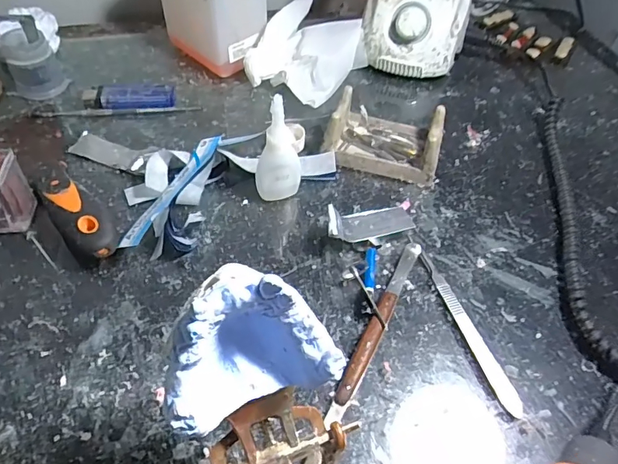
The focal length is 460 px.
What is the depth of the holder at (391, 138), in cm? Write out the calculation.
Endpoints: (327, 123), (441, 147)
Physical span ≈ 10.1 cm
Span in the image = √((441 − 327)² + (147 − 123)²) = 116 px
Distance = focal length × physical span ÷ span in the image = 460 × 10.1 ÷ 116 = 40.1 cm
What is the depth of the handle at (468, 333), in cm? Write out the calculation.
Endpoints: (419, 255), (521, 418)
Physical span ≈ 12.7 cm
Span in the image = √((521 − 419)² + (418 − 255)²) = 192 px
Distance = focal length × physical span ÷ span in the image = 460 × 12.7 ÷ 192 = 30.4 cm
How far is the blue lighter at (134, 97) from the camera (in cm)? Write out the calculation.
Endpoints: (82, 98), (175, 96)
Physical span ≈ 8.8 cm
Span in the image = √((175 − 82)² + (98 − 96)²) = 93 px
Distance = focal length × physical span ÷ span in the image = 460 × 8.8 ÷ 93 = 43.5 cm
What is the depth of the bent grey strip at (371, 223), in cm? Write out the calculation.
Endpoints: (328, 222), (415, 225)
Physical span ≈ 6.5 cm
Span in the image = √((415 − 328)² + (225 − 222)²) = 87 px
Distance = focal length × physical span ÷ span in the image = 460 × 6.5 ÷ 87 = 34.4 cm
